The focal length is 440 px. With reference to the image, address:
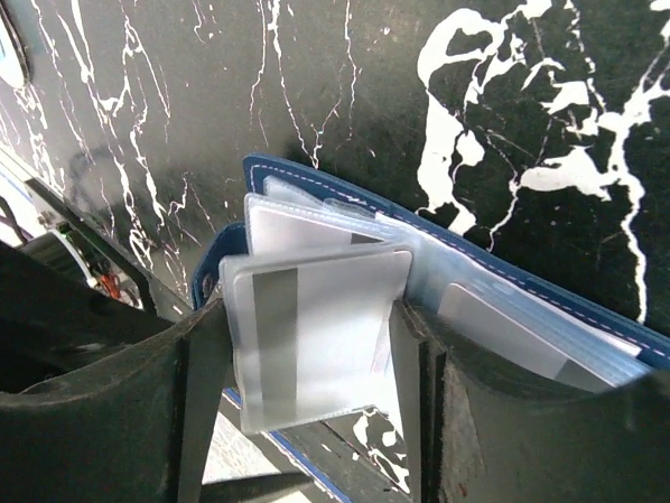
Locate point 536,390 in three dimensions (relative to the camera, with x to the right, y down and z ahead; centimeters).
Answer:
(3.2, 2.2, 6.9)

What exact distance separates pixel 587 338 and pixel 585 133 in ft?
0.159

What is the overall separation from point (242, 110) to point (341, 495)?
0.826 ft

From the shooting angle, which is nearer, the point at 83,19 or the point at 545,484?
the point at 545,484

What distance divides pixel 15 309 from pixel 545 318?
0.138 m

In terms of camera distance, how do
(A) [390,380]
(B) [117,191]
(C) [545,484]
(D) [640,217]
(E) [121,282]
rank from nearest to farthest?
1. (C) [545,484]
2. (D) [640,217]
3. (A) [390,380]
4. (B) [117,191]
5. (E) [121,282]

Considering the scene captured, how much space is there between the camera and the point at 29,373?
0.136m

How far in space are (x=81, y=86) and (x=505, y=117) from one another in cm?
23.8

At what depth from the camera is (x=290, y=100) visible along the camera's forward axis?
0.143 meters

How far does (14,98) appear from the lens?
335 mm

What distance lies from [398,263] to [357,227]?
16mm

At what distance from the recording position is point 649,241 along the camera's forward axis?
0.305ft

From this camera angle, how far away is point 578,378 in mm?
106

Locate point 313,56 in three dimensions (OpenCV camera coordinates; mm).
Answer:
(-6, -57, 128)

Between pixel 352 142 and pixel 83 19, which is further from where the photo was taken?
pixel 83 19

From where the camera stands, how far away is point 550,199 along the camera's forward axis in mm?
103

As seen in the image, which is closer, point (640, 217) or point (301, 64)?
point (640, 217)

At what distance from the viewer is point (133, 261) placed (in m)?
0.339

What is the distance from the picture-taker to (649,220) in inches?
3.58

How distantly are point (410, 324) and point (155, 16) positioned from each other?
14.9 centimetres

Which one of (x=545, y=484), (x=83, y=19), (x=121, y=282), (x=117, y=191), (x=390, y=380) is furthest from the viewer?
(x=121, y=282)

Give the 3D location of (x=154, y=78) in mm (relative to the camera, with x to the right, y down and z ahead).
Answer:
(-78, -75, 191)

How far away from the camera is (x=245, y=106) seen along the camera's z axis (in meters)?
0.159
